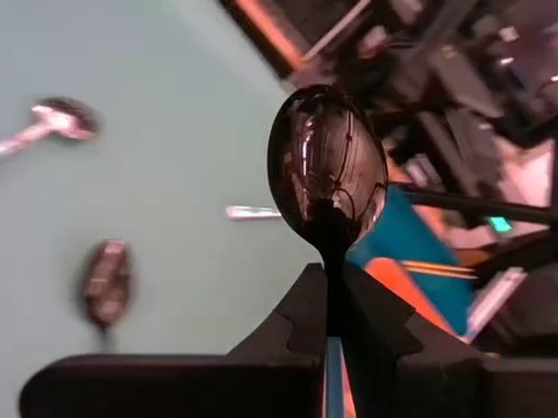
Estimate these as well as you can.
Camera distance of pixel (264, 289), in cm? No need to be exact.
35 cm
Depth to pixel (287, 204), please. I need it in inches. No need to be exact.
4 in
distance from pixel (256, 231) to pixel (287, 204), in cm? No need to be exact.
27 cm
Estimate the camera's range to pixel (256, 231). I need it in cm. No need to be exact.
38 cm
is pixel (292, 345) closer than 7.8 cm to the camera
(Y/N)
Y
